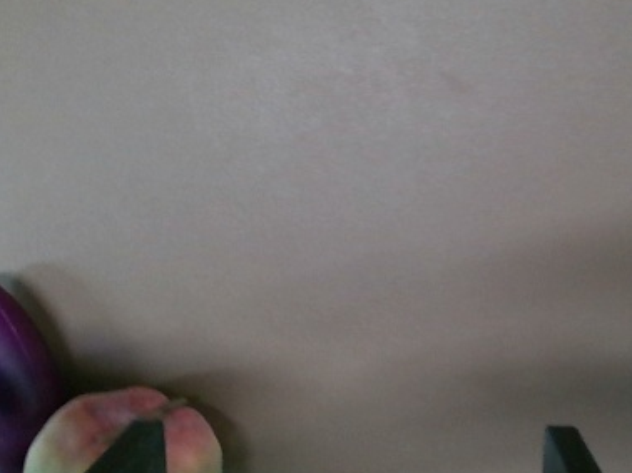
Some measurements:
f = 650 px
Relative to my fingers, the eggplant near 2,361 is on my left.
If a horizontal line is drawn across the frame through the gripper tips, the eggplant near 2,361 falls above it.
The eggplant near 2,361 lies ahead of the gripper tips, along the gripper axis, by 14cm.
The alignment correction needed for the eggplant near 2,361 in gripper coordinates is 18cm to the left and 3cm down.
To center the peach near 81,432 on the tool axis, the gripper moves 12cm to the left and 5cm down.
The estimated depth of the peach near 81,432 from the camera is 27cm.
